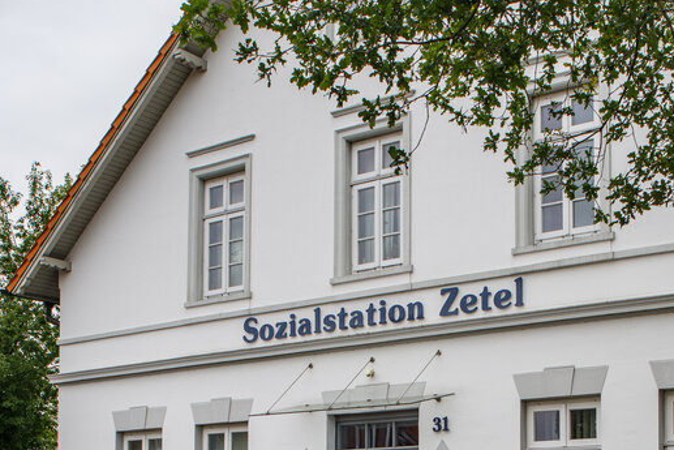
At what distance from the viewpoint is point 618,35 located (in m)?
9.00

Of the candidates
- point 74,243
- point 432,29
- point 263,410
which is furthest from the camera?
point 74,243

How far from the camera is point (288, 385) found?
18475 mm

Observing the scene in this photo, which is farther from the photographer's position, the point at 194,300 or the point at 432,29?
the point at 194,300

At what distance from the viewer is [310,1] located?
9.76 m

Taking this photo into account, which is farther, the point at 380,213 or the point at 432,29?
the point at 380,213

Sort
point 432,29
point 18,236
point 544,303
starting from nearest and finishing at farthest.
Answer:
point 432,29 → point 544,303 → point 18,236

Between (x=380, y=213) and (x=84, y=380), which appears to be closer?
(x=380, y=213)

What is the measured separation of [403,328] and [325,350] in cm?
143

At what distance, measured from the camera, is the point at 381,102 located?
10.2 meters

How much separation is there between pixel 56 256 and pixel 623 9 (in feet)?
50.6

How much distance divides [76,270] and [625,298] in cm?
1067

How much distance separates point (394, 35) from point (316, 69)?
614mm

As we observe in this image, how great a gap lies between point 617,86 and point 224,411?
7.43 metres

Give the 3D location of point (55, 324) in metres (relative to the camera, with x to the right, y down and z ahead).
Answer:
(-5.38, 1.90, 27.10)

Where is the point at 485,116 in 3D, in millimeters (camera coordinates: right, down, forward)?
(1088, -792, 10124)

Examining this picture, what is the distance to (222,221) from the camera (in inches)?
800

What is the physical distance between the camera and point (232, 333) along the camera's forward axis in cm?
1949

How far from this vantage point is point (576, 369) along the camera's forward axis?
15094mm

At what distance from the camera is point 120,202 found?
71.6 feet

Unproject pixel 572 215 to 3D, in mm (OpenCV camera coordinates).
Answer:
(2672, -104, 15616)

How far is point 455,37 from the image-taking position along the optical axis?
9.43m

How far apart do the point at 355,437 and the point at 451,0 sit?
9.30 meters
